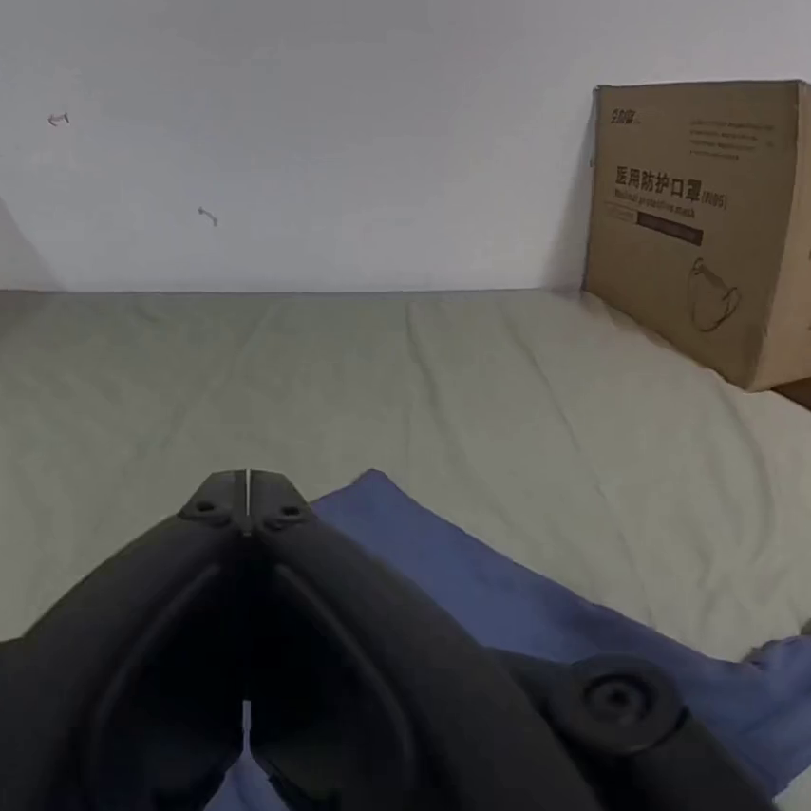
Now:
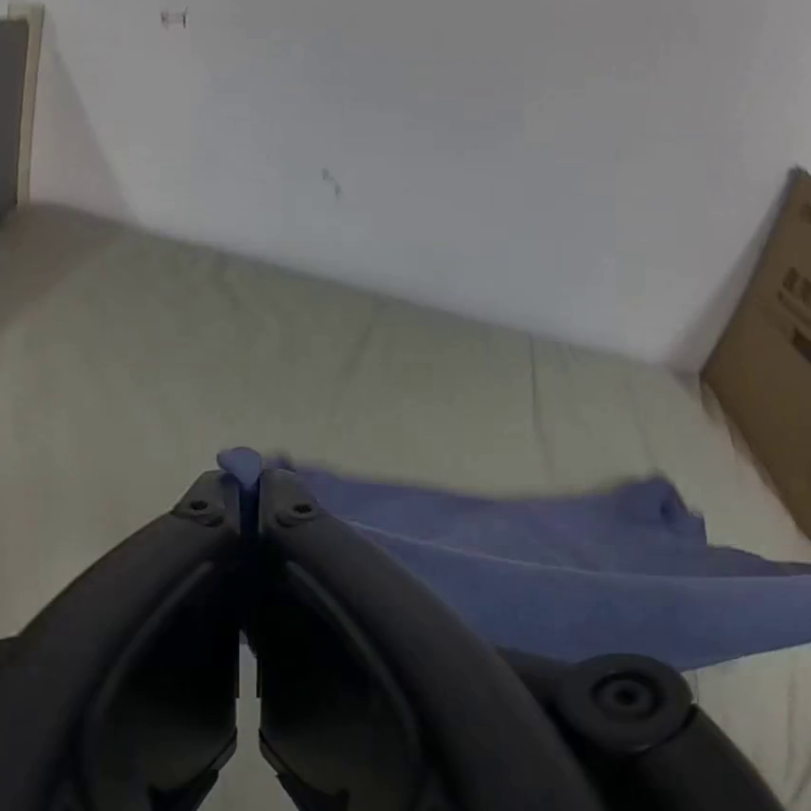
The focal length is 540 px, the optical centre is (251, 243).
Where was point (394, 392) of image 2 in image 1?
[282, 346]
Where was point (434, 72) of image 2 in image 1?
[262, 109]
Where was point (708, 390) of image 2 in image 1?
[589, 295]
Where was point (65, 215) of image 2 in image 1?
[5, 294]
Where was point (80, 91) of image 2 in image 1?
out of view
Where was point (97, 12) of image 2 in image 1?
[0, 128]
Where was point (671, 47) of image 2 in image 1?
[447, 31]
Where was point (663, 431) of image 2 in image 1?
[537, 328]
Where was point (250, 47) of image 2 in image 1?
[120, 127]
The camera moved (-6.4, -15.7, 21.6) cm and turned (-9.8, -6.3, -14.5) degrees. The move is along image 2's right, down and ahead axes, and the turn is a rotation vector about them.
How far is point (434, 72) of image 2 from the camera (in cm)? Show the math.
Match in image 1: (262, 109)
Lens distortion: too large to triangulate
Depth by eye ≈ 82.5 cm
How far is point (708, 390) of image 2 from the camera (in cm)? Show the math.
Match in image 1: (589, 295)
Lens distortion: too large to triangulate
Depth by eye ≈ 84.1 cm
